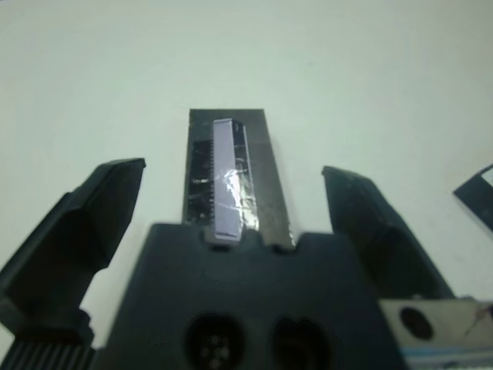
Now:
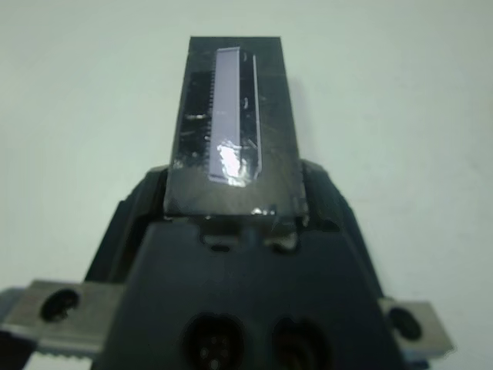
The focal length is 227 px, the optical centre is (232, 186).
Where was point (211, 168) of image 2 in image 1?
[216, 227]
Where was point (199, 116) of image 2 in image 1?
[203, 180]
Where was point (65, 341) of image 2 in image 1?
moved
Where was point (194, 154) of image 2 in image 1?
[202, 215]
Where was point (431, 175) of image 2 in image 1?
hidden
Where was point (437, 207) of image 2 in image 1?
hidden
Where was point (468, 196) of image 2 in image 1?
hidden
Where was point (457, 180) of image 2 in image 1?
hidden
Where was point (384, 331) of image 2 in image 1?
on the gripper
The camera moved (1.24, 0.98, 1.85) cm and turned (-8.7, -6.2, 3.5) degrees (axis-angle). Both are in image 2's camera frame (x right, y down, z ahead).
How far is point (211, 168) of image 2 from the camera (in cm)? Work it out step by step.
Match in image 1: (216, 227)
Lens distortion: small
With the camera's turn undone = (216, 227) rotated by (8.7, 6.2, -3.5) degrees = (242, 192)
Shift in x = 242 - 211 = 31 px
Pixels from centre = 242 - 232 = 10 px
Depth = (focal length * move right - pixels from centre * move ahead) / shift = (227 * 1.24 - 10 * 1.85) / 31 = (281.48 - 18.5) / 31 = 262.98 / 31 = 8.5 cm
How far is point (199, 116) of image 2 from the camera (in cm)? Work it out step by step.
Match in image 1: (203, 180)
Lens distortion: small
With the camera's turn undone = (203, 180) rotated by (8.7, 6.2, -3.5) degrees = (226, 146)
Shift in y = 146 - 116 = 30 px
Pixels from centre = 146 - 186 = -40 px
Depth = (focal length * move down - pixels from centre * move ahead) / shift = (227 * 0.98 - (-40) * 1.85) / 30 = (222.46 - (-74)) / 30 = 296.46 / 30 = 9.9 cm
